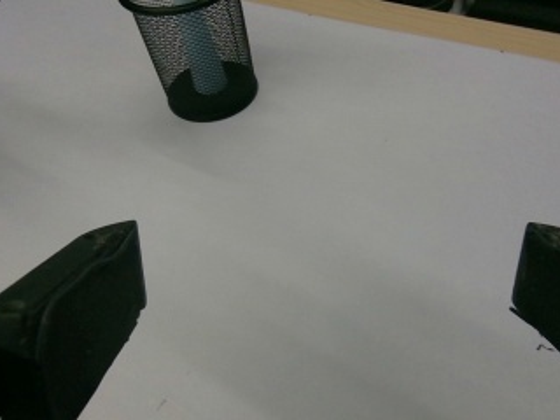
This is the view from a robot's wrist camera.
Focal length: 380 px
Find the distance between the spot at pixel (163, 167) and the camera. (in centimeters) Roughly is fine. Number only.

30

Next, the distance between the spot at pixel (447, 34) and the spot at pixel (555, 300). (in centimeters) Roughly is fine. Number only.

41

farther from camera: the spot at pixel (410, 275) or the spot at pixel (447, 34)?

spot at pixel (447, 34)

Range to the spot at pixel (270, 161), in centimeters? Roughly is fine. Number only.

29

